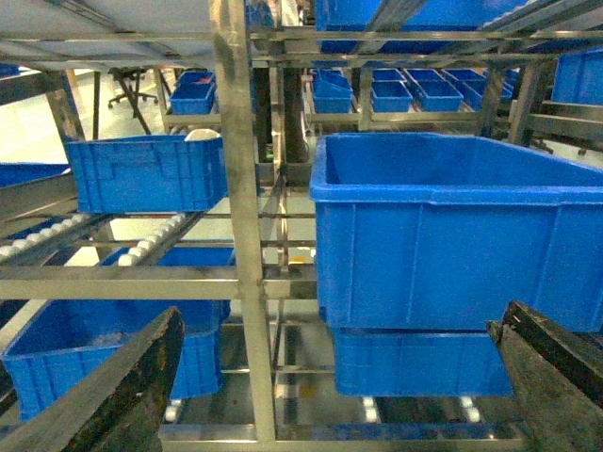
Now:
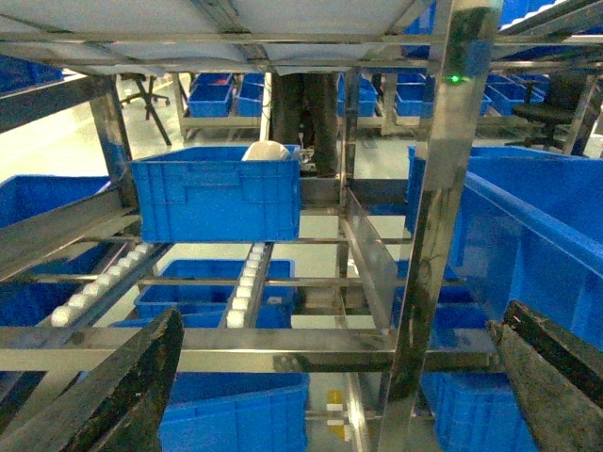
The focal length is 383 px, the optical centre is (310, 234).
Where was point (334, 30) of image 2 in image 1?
[202, 29]
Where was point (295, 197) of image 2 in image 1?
[209, 173]
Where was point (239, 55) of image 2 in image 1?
[153, 51]
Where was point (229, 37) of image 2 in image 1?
[124, 36]
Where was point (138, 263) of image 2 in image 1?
[70, 228]
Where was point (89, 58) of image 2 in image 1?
[29, 55]
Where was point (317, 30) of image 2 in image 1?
[189, 29]
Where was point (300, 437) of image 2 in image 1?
[212, 378]
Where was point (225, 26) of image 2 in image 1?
[110, 27]
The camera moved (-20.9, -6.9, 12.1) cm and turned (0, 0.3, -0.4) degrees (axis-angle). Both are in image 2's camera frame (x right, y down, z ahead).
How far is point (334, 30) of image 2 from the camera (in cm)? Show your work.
In image 1: (202, 29)
Lens distortion: small
Corrected for the turn = (202, 29) rotated by (0, -0.3, 0.4) degrees = (201, 28)
Parallax in x = 201 - 334 = -133 px
Pixels from centre = 201 - 310 = -109 px
Depth = (focal length × move right - pixels from centre × move ahead) / parallax = (383 × (-20.9) - (-109) × 12.1) / (-133) = (-8004.7 - (-1318.9)) / (-133) = -6685.8 / (-133) = 50.3 cm
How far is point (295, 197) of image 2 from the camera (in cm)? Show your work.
In image 1: (209, 173)
Lens distortion: small
Corrected for the turn = (209, 173) rotated by (0, -0.3, 0.4) degrees = (207, 172)
Parallax in x = 207 - 295 = -88 px
Pixels from centre = 207 - 310 = -103 px
Depth = (focal length × move right - pixels from centre × move ahead) / parallax = (383 × (-20.9) - (-103) × 12.1) / (-88) = (-8004.7 - (-1246.3)) / (-88) = -6758.4 / (-88) = 76.8 cm
